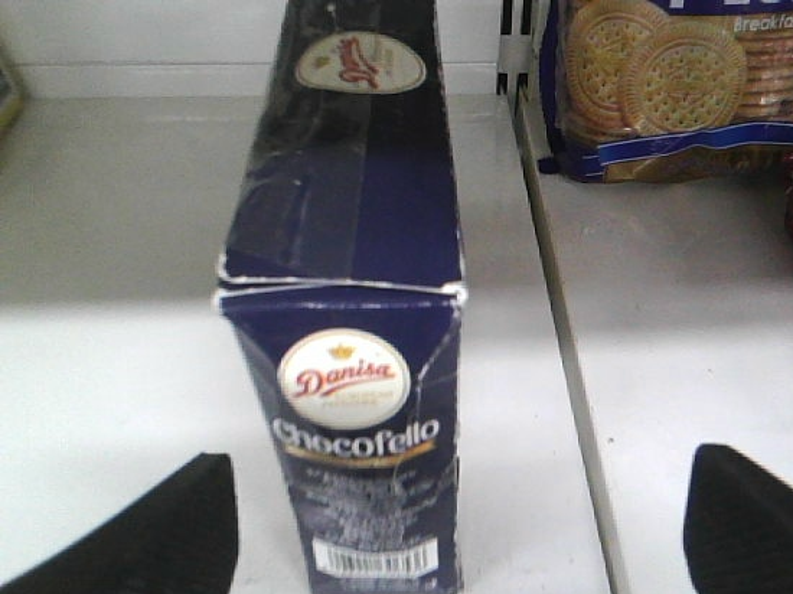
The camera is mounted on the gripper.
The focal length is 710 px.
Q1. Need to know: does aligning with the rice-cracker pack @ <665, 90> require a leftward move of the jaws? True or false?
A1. False.

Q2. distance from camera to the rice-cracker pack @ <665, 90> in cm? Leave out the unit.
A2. 31

